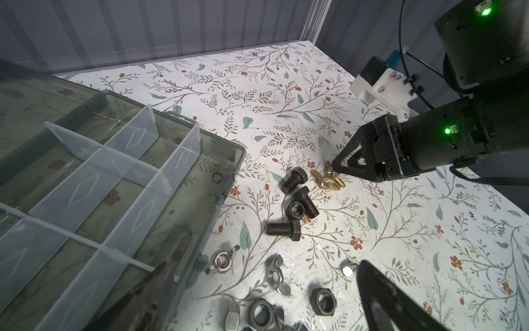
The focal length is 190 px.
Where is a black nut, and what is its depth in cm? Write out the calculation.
Location: (324, 306)
Edges: (310, 301), (336, 301)
Span in the image = 336 - 310 = 26 px
Actual span: about 2.8 cm
Distance = focal length * actual span / span in the image = 190 * 2.8 / 26 = 20.5 cm
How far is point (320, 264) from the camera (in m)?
0.227
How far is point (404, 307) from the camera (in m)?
0.066
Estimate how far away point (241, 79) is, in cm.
39.6
